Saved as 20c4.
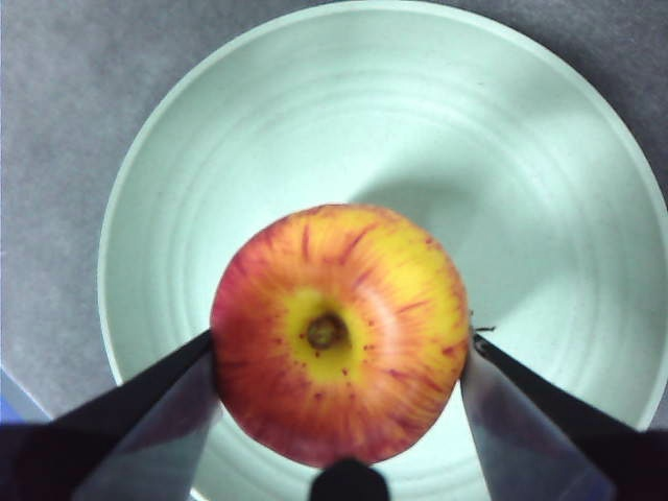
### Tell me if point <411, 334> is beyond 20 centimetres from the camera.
no

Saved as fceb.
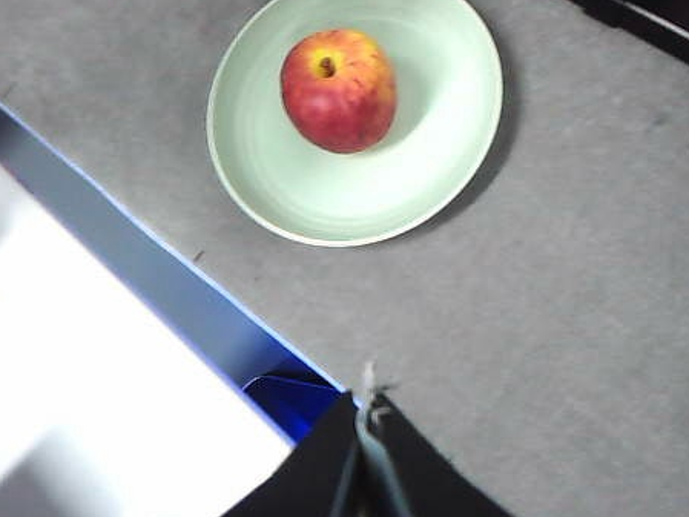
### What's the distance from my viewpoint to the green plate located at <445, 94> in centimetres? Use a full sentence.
The green plate located at <445, 94> sits 46.3 centimetres from the camera.

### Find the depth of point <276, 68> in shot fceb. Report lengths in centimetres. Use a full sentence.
The camera's distance to point <276, 68> in shot fceb comes out to 49.6 centimetres.

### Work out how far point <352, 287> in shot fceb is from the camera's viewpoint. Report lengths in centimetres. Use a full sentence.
The picture puts point <352, 287> in shot fceb at a depth of 45.1 centimetres.

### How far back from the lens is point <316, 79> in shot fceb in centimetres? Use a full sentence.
The scene depth at point <316, 79> in shot fceb is 41.6 centimetres.

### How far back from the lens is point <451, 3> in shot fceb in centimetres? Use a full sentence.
Seen from the camera, point <451, 3> in shot fceb lies at a depth of 46.2 centimetres.

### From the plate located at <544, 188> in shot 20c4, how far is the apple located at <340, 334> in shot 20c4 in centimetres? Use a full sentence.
The straight-line distance between the plate located at <544, 188> in shot 20c4 and the apple located at <340, 334> in shot 20c4 is 9.4 centimetres.

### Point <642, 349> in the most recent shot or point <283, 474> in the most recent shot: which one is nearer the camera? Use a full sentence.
Of point <642, 349> in the most recent shot and point <283, 474> in the most recent shot, the shallower in depth is point <283, 474> in the most recent shot.

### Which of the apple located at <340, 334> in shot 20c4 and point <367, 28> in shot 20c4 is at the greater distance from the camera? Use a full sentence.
When the apple located at <340, 334> in shot 20c4 and point <367, 28> in shot 20c4 are compared by camera distance, the farther is point <367, 28> in shot 20c4.

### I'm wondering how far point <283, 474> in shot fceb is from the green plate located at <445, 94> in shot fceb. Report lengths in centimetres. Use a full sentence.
The green plate located at <445, 94> in shot fceb and point <283, 474> in shot fceb sit about 40.1 centimetres from each other.

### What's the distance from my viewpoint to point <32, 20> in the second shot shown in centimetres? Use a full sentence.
From the lens, point <32, 20> in the second shot shown is about 56.5 centimetres away.

